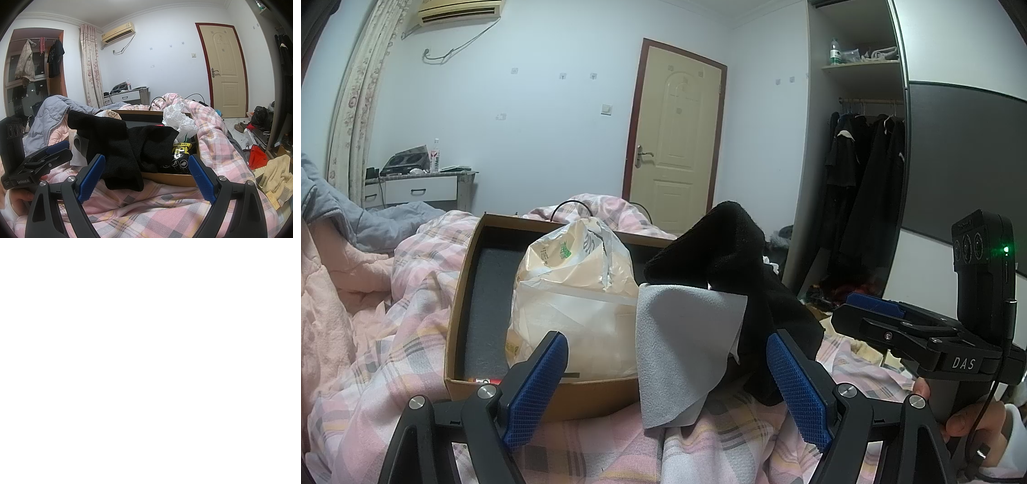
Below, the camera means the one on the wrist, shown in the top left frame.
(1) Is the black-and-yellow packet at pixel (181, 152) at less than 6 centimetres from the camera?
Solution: no
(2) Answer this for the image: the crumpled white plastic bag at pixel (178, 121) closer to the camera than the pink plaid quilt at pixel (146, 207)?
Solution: no
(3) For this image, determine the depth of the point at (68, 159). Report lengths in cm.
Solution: 11.6 centimetres
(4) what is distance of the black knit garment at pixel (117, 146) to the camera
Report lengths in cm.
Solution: 13.4 centimetres
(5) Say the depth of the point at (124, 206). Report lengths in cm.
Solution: 13.5 centimetres
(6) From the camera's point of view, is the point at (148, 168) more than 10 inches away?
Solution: no
